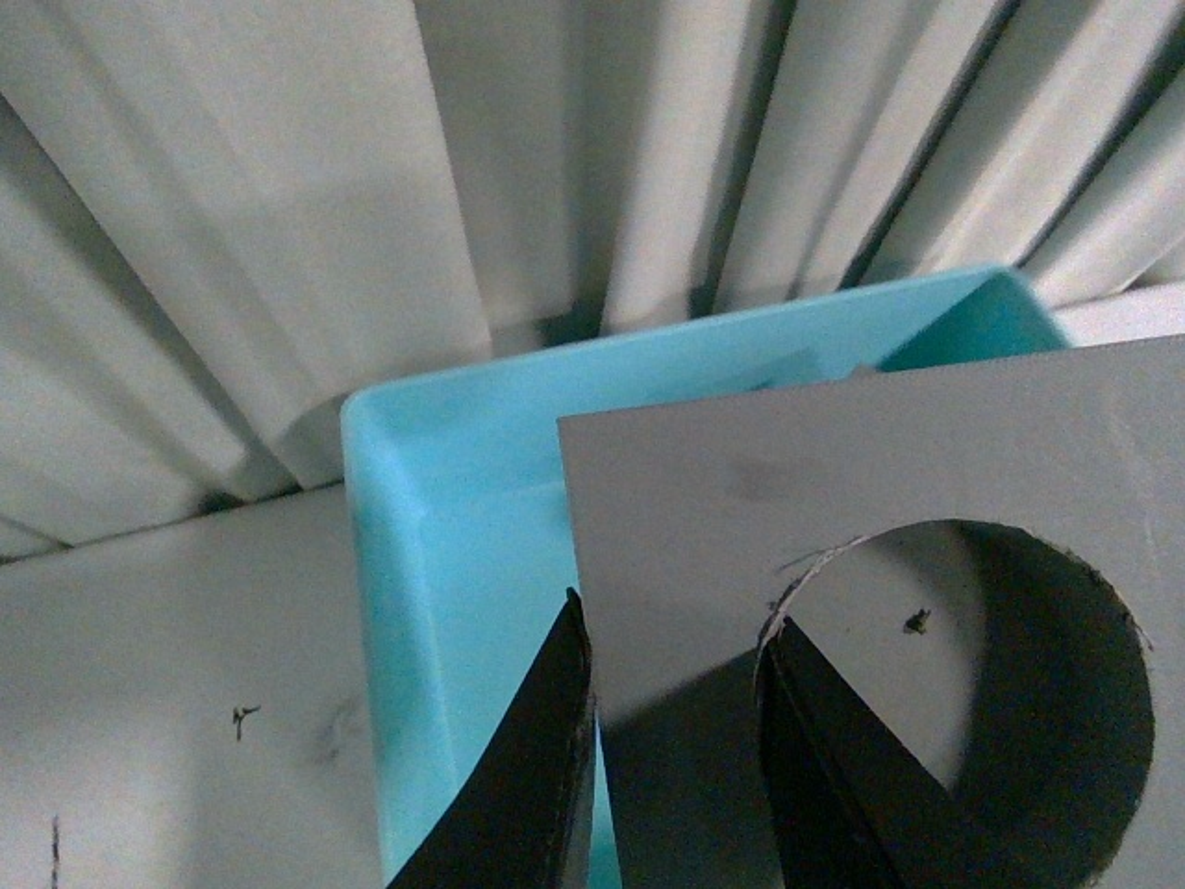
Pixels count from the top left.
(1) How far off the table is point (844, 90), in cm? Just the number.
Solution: 20
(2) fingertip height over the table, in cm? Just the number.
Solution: 26
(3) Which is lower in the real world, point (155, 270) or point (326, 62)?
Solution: point (155, 270)
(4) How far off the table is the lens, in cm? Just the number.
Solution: 35
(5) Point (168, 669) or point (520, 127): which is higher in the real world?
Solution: point (520, 127)
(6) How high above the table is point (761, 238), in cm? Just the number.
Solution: 13
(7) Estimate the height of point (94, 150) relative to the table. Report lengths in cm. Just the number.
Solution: 23
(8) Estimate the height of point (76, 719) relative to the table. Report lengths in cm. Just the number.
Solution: 0
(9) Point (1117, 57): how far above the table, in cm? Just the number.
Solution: 19
